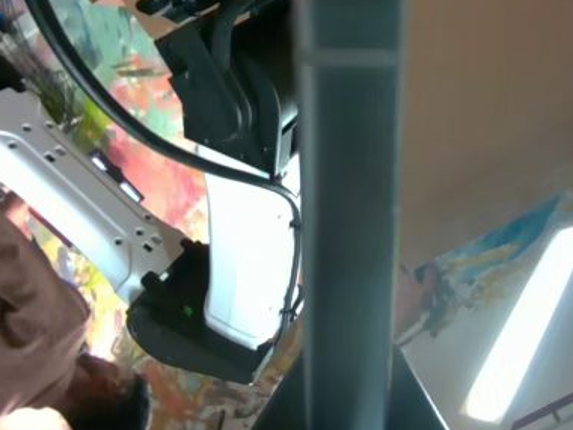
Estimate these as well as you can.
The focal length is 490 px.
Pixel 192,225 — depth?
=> 2.691 meters or so.
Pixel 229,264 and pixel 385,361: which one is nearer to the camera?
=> Pixel 385,361.
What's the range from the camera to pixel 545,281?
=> Close to 2.151 meters.
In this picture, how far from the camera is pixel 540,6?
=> 0.784 meters.
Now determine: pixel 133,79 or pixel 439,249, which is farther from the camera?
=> Looks like pixel 133,79.
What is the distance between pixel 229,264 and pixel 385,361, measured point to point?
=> That's roughly 0.290 meters.
